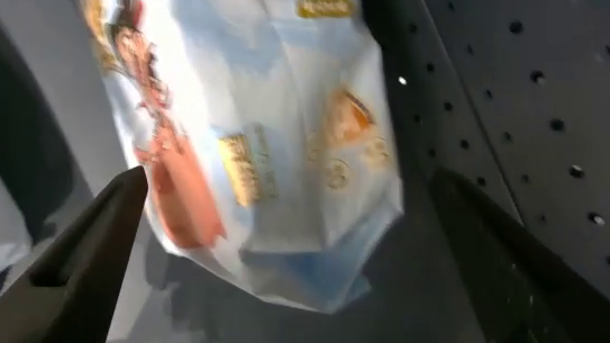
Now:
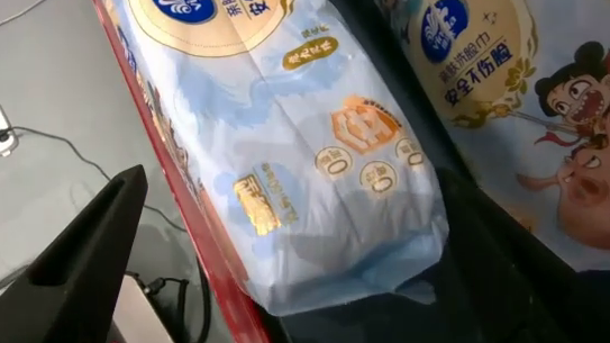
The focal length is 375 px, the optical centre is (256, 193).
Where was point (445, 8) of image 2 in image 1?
out of view
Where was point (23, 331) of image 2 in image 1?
on the gripper
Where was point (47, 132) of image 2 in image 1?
out of view
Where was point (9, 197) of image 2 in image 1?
out of view
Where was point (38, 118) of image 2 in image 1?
out of view
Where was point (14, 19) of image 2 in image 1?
out of view
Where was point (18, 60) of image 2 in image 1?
out of view
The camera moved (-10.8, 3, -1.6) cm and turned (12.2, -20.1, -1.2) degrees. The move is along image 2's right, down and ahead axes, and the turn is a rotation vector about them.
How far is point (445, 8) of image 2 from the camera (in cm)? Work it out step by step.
Same point in image 1: out of view, so can't triangulate
Depth by eye: about 18.5 cm
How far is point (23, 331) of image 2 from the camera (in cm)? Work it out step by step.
Same point in image 1: it moves with the camera, so can't triangulate
Depth by eye: about 7.0 cm
